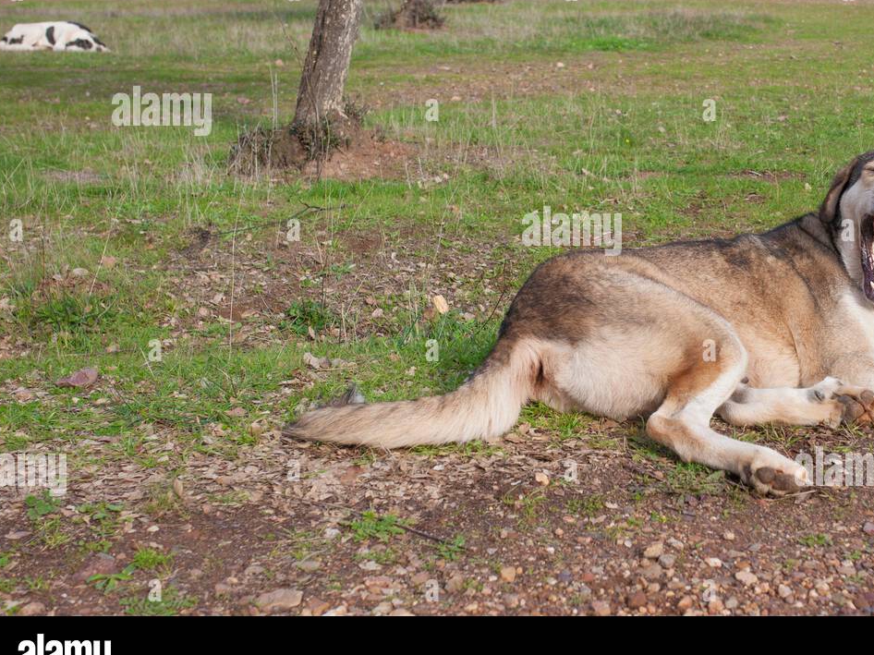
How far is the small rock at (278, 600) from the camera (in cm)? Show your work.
Edges: (254, 603), (302, 597)
Real span ≈ 18.3 cm
Span in the image = √((302 − 254)² + (603 − 597)²) = 48 px
Focal length ≈ 1020 px
Distance from the camera = focal length × real span ÷ span in the image = 1020 × 18.3 ÷ 48 = 388.9 cm
